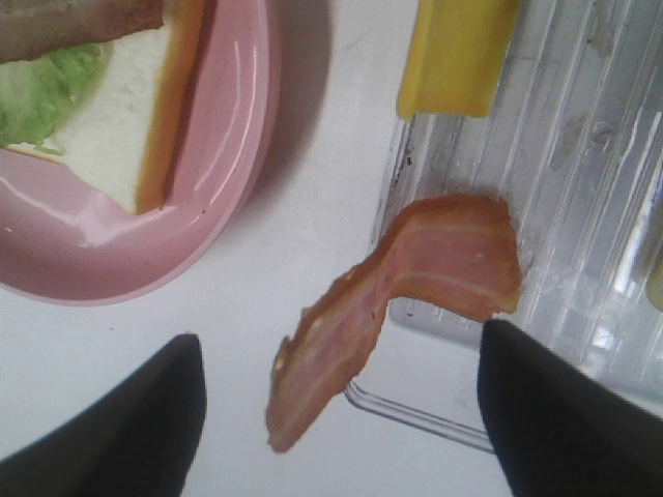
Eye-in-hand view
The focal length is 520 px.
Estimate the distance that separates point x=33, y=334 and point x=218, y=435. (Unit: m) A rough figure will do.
Approx. 0.11 m.
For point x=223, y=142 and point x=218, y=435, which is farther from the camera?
Point x=218, y=435.
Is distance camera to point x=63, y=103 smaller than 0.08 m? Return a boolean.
False
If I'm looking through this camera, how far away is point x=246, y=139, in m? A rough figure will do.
Approx. 0.20 m.
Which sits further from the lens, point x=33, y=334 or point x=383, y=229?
Point x=33, y=334.
